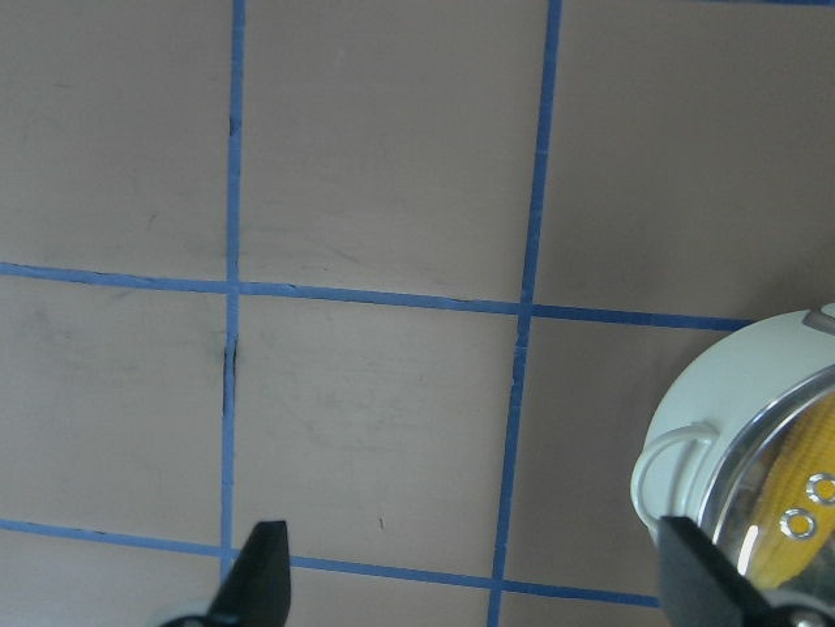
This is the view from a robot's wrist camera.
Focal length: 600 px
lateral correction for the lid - right
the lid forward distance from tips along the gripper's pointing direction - 24.0 cm
